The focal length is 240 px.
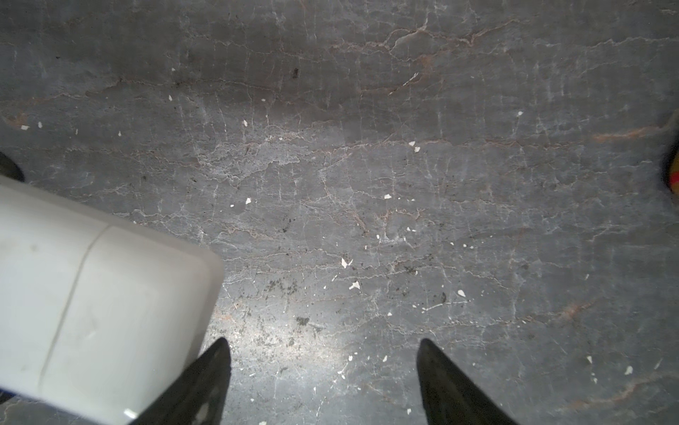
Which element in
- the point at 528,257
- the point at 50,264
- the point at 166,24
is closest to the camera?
the point at 50,264

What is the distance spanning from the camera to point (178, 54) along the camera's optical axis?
0.222 meters

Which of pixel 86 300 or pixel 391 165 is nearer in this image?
pixel 86 300

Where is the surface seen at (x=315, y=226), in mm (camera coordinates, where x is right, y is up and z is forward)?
(-10, -12, 238)

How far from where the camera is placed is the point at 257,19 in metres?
0.222

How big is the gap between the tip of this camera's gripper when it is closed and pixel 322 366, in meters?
0.183

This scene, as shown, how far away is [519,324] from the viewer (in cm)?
25.2

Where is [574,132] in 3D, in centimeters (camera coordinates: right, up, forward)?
(25.1, 7.6, 23.9)

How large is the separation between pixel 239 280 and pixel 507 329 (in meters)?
0.286

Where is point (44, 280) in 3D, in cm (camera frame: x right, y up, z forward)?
(-8.2, -1.8, 7.0)

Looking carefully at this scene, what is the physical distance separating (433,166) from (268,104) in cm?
17.1

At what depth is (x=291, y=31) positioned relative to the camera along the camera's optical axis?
224mm

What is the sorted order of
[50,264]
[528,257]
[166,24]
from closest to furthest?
[50,264] → [166,24] → [528,257]

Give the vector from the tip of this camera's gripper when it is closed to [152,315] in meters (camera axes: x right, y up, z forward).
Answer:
(-0.050, 0.022, -0.024)

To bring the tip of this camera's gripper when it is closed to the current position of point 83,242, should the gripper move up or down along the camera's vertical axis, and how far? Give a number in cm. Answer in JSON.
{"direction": "up", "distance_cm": 4.2}

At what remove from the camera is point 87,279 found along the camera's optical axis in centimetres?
7.0

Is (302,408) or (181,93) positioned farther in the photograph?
(302,408)

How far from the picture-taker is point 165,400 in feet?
0.201

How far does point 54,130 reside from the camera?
22.4cm

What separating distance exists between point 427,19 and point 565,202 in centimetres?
22.2

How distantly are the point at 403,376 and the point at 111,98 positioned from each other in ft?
1.275

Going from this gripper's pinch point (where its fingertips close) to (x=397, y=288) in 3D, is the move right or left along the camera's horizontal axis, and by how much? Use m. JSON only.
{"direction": "right", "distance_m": 0.075}

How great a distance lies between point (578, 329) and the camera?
254 mm

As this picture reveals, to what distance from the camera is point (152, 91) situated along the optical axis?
0.734ft

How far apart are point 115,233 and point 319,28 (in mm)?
234

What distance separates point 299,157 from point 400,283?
0.157 meters
